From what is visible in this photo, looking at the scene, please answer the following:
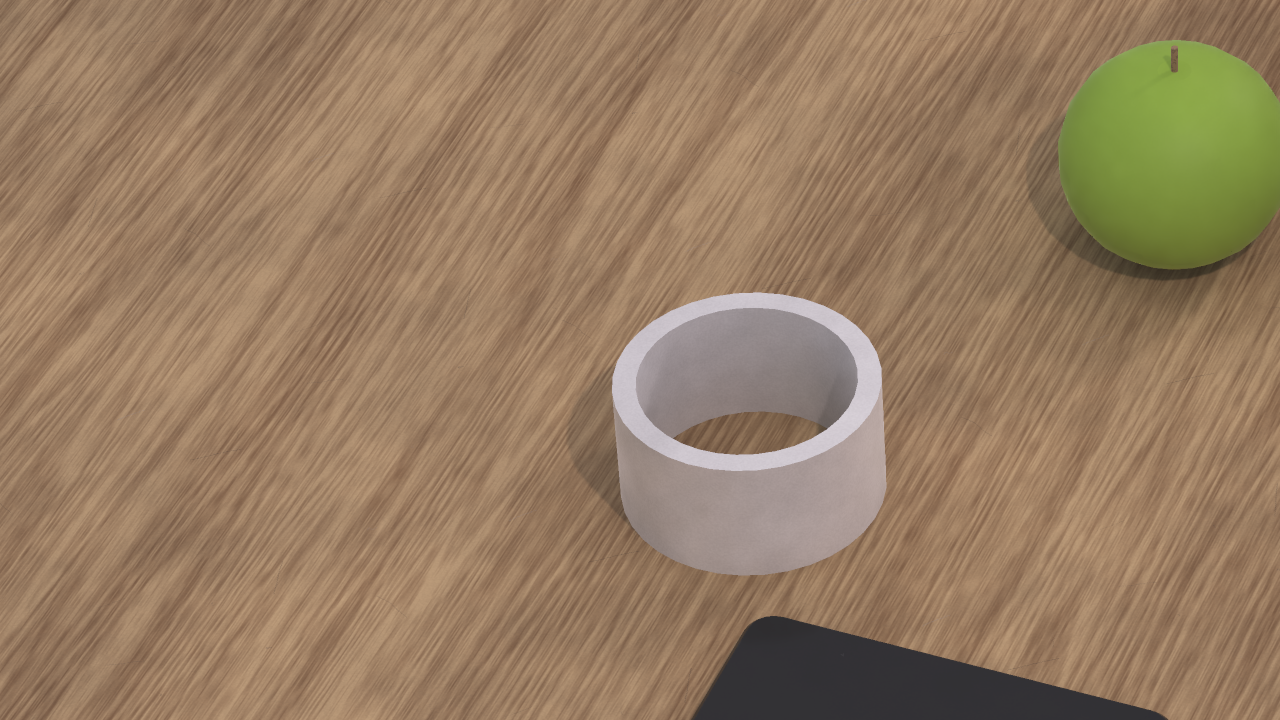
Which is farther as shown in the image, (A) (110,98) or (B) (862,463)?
(A) (110,98)

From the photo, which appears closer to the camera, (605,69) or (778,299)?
(778,299)

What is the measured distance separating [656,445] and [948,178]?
8.86 inches

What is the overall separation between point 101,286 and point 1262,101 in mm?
425

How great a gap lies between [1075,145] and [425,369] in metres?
0.244

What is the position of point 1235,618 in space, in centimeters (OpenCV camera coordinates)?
(20.0, 8.7, 195.5)

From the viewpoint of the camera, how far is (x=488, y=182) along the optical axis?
215.4cm

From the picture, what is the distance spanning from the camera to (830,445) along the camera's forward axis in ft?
6.433

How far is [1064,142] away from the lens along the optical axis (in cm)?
207.1

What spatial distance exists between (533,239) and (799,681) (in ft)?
0.861

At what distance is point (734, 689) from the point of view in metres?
1.932

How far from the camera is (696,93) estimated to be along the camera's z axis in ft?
7.173

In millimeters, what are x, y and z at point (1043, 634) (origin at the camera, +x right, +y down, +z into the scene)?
(135, 92, 1955)

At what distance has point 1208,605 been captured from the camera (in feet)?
6.431

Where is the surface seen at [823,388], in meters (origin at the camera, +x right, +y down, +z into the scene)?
(0.064, 0.010, 2.028)

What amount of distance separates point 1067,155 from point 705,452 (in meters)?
0.197

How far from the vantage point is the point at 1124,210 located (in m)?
2.051

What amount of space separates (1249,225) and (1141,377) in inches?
2.64

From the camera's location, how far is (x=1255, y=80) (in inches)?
81.27

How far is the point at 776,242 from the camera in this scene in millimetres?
2118
